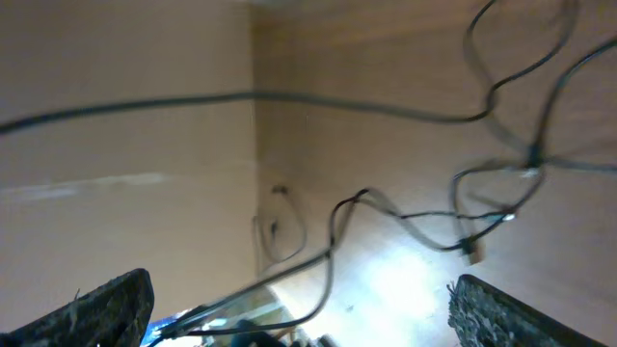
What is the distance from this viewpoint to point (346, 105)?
499 millimetres

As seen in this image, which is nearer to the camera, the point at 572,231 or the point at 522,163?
the point at 572,231

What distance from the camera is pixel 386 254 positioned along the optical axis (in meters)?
0.467

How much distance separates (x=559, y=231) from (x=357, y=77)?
31.2 centimetres

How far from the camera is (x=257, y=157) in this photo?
873 mm

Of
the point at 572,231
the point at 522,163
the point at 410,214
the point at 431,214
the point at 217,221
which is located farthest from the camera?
the point at 217,221

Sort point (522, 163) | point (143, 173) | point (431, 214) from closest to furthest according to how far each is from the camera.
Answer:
point (522, 163), point (431, 214), point (143, 173)

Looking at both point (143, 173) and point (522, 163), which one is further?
point (143, 173)

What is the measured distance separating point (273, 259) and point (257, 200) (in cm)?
17.4

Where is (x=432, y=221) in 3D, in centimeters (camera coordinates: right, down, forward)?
(15.6, 6.0, 38.4)

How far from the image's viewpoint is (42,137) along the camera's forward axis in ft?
2.109

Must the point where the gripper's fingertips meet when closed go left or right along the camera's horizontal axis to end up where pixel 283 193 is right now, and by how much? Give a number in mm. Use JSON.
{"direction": "left", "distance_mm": 52}

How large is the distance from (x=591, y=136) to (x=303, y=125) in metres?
0.455

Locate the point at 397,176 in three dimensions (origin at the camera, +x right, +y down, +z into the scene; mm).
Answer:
(125, 6, 424)

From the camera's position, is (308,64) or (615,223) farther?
(308,64)

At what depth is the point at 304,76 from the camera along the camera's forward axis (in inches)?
23.61

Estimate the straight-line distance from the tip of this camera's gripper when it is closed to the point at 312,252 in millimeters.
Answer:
589

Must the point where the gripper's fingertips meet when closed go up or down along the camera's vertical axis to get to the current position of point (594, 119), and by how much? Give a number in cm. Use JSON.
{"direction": "up", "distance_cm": 7.6}

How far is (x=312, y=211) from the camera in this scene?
0.643 meters

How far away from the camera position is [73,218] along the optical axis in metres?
0.699

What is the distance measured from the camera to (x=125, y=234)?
2.492ft

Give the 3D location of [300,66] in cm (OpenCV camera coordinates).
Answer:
(-1.0, -20.4, 60.6)

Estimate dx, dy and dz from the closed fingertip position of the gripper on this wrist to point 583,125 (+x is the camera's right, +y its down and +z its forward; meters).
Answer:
(0.219, -0.071, 0.148)

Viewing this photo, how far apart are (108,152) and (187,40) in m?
0.319

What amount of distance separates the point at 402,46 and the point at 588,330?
1.101 ft

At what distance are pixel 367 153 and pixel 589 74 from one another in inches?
10.58

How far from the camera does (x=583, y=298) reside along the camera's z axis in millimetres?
259
